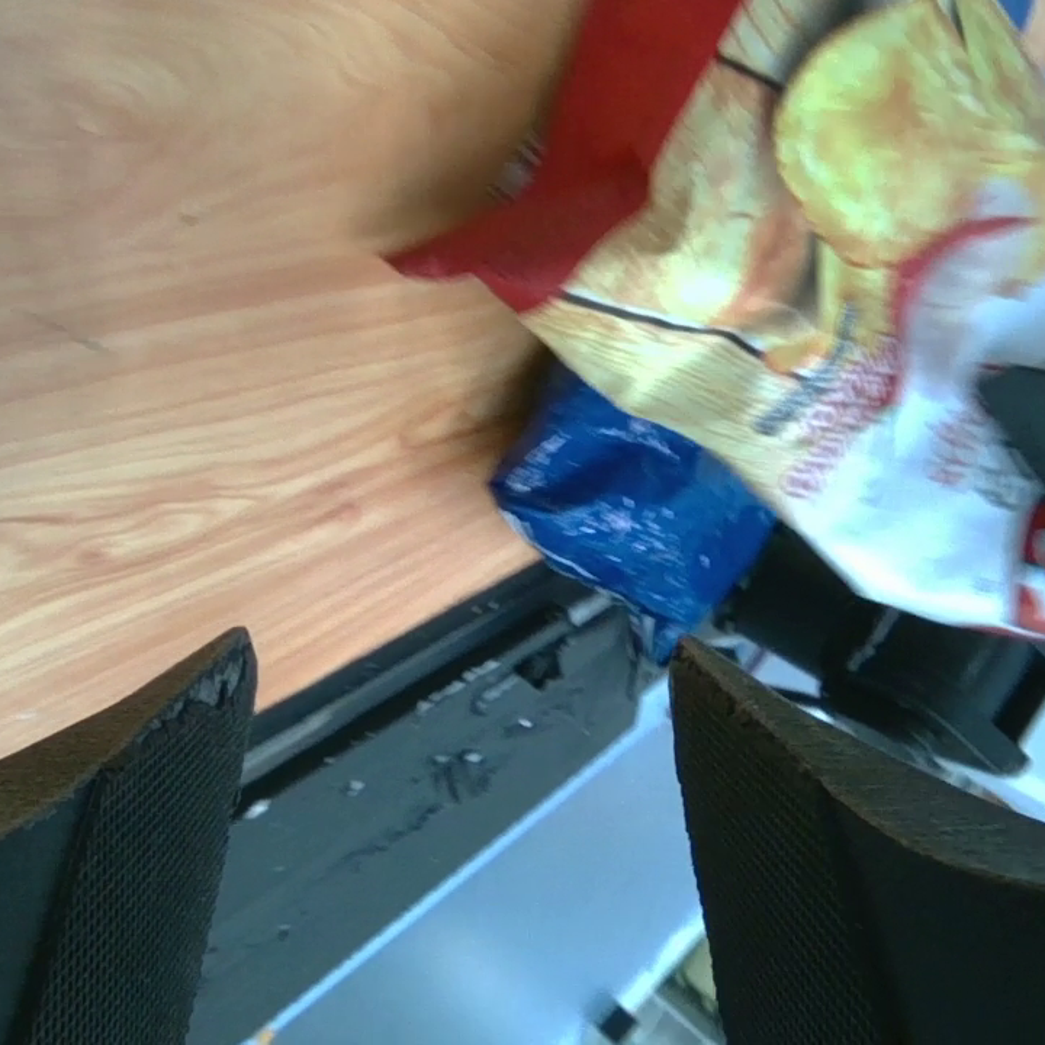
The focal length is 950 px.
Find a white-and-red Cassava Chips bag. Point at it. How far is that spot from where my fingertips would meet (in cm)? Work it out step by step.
Where the fingertips would meet: pixel (459, 652), depth ≈ 14.9 cm
White-and-red Cassava Chips bag: pixel (777, 251), depth ≈ 22.3 cm
Ahead = object depth - fingertip depth = 22.3 - 14.9 = 7.4 cm
Right of the fingertips ≈ 7.5 cm
Down from the fingertips ≈ -8.5 cm
Distance = √(ahead² + right² + down²) = √(7.4² + 7.5² + (-8.5)²) = 13.5 cm
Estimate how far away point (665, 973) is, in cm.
86.4
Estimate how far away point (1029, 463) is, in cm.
25.9
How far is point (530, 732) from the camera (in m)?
0.409
